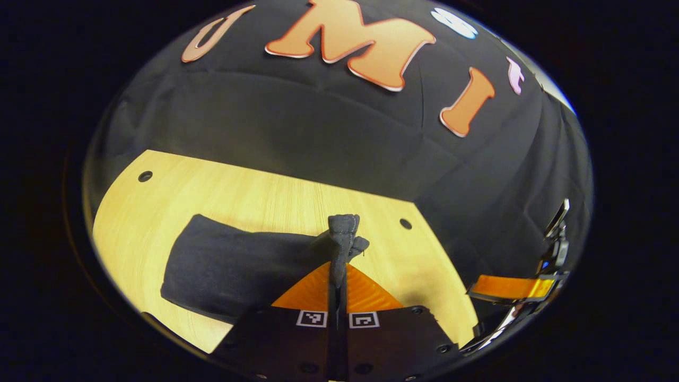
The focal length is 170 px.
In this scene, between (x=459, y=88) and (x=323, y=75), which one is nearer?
(x=323, y=75)

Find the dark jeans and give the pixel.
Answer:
(233, 270)

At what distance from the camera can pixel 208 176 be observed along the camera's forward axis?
29.7 centimetres

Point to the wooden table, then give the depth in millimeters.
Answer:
(238, 196), 300 millimeters

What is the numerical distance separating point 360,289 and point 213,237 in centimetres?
23.8

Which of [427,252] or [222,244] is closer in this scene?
[222,244]

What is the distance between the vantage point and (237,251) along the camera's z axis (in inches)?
8.03

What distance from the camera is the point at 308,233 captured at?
0.304m

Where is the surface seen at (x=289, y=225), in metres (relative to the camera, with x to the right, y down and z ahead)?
(-0.093, 0.064, 0.302)

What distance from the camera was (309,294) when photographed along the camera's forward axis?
84 mm

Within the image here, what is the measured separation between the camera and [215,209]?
248 millimetres

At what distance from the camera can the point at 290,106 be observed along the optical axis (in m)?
0.257

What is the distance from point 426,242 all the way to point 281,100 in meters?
0.541

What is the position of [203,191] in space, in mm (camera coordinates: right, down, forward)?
(-275, -8, 263)

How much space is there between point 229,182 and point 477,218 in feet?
2.773

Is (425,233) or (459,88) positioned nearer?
(459,88)

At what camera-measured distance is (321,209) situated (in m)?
0.377

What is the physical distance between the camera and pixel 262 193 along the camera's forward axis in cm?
34.0

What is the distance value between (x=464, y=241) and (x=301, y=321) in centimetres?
80.2
